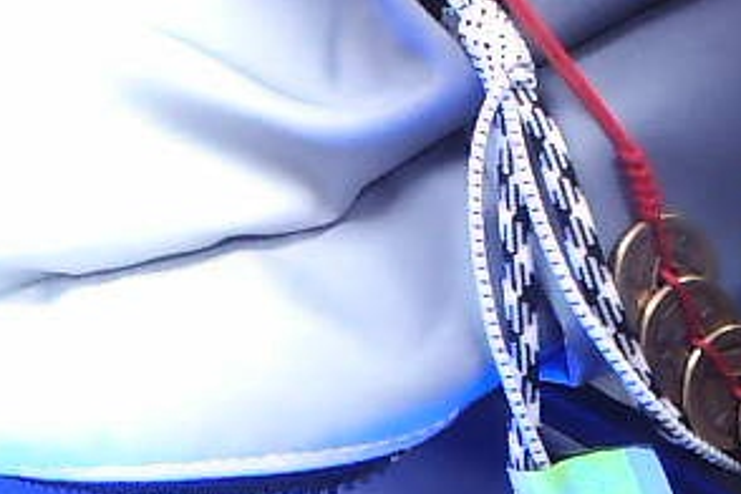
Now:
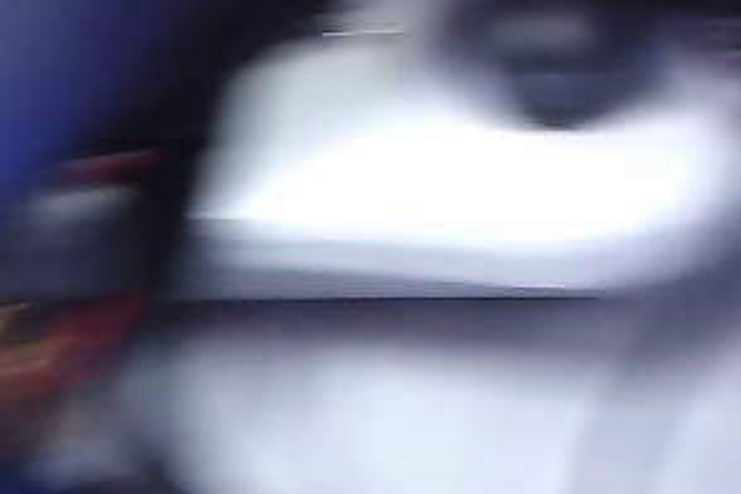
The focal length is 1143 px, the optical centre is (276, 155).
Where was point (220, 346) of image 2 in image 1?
out of view
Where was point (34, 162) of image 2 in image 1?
out of view
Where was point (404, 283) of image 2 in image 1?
out of view
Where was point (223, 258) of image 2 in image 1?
out of view
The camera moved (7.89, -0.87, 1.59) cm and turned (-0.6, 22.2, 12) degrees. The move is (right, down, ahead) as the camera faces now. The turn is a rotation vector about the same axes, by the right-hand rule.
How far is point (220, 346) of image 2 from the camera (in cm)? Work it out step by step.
In image 1: out of view, so can't triangulate
Depth by eye ≈ 32.7 cm
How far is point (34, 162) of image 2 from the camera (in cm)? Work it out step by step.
In image 1: out of view, so can't triangulate
Depth by eye ≈ 25.2 cm
